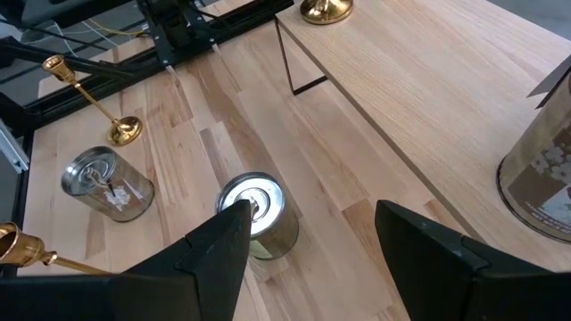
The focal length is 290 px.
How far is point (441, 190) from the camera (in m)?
0.213
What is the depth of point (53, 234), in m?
0.441
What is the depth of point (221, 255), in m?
0.072
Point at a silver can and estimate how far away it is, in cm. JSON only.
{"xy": [103, 182], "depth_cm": 36.0}
